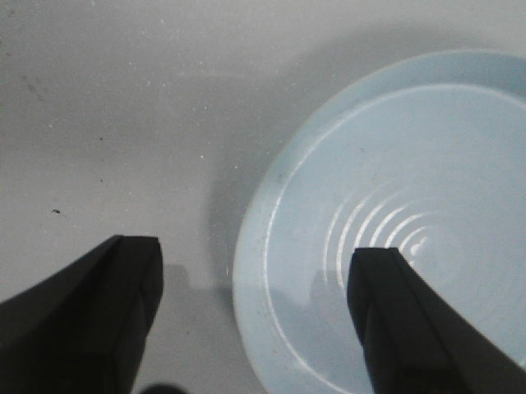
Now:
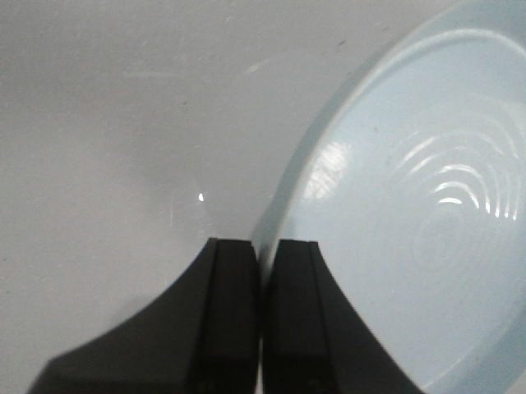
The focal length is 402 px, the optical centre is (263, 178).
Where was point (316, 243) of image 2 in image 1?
on the gripper
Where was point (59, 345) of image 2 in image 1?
hidden
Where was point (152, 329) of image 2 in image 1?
on the gripper
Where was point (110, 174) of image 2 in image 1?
[238, 52]
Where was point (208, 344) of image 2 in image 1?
on the gripper
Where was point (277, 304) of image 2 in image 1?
on the gripper
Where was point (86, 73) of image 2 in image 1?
out of view
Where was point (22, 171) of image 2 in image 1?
[138, 35]
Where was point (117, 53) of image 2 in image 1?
out of view
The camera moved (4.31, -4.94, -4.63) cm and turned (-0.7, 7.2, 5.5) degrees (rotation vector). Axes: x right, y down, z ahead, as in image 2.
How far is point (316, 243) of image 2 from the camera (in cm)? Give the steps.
Same point in image 1: it moves with the camera, so can't triangulate
Estimated depth ≈ 11.4 cm
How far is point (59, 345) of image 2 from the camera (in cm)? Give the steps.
Same point in image 1: hidden, so can't triangulate
Estimated depth ≈ 22.1 cm
